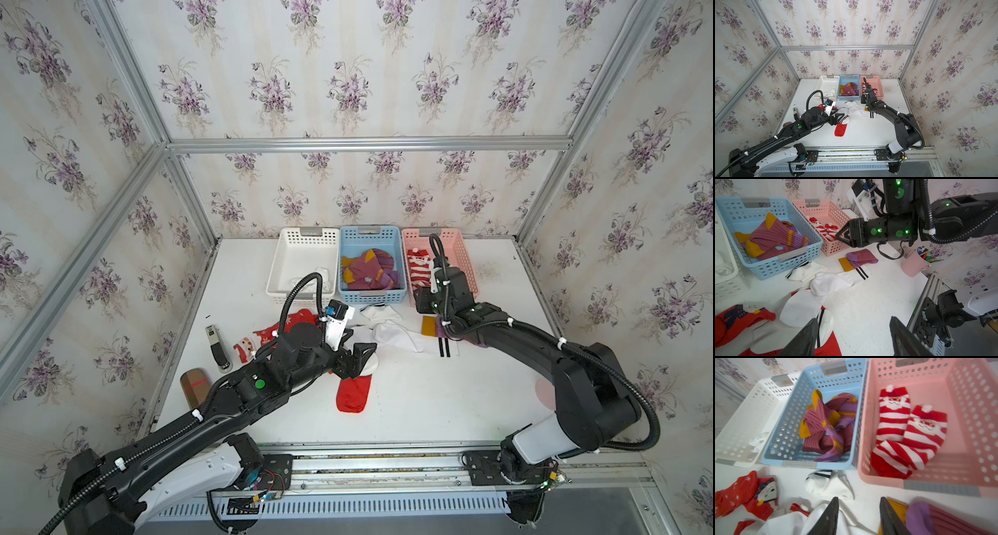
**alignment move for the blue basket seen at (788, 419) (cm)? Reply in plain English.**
Aligning the claw with the blue basket seen at (788, 419) in the gripper's frame takes 19.1 centimetres left and 2.8 centimetres up.

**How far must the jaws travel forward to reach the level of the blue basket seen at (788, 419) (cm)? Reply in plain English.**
Counting only the direction the gripper points, the blue basket seen at (788, 419) is ahead of the jaw tips by 20.8 centimetres.

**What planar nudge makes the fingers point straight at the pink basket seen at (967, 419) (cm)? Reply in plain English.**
Before approaching the pink basket seen at (967, 419), the arm must first move 22.3 centimetres right and 4.3 centimetres up.

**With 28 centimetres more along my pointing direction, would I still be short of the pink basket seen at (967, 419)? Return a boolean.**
false

